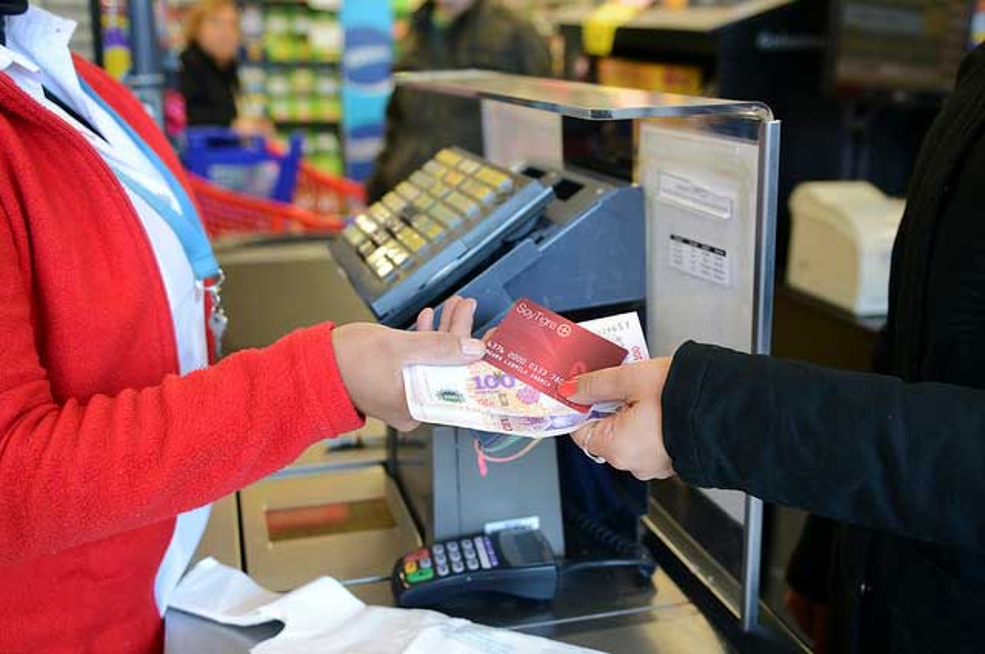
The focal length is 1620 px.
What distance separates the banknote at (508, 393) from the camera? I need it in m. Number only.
0.958
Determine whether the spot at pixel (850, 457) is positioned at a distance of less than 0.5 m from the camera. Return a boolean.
False
